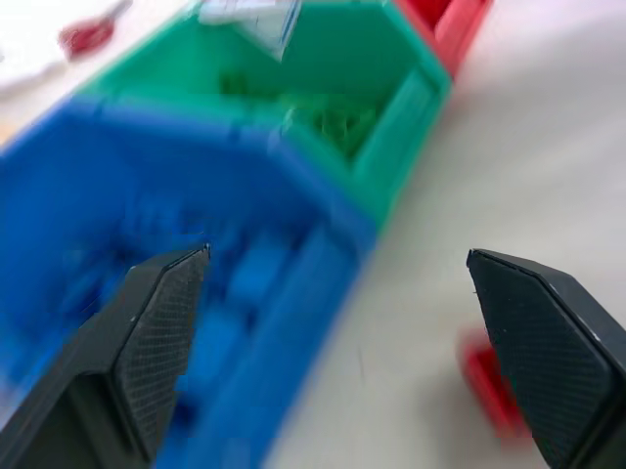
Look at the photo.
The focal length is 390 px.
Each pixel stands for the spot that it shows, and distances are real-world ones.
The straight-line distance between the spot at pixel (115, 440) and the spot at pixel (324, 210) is 12.0 centimetres.
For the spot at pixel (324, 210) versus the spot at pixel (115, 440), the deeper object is the spot at pixel (324, 210).
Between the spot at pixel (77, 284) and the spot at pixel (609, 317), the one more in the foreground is the spot at pixel (609, 317).
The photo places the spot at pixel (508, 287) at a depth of 8.4 centimetres.
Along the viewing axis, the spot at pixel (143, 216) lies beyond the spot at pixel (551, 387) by 16.9 centimetres.
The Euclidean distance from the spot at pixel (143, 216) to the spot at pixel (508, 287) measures 21.4 centimetres.
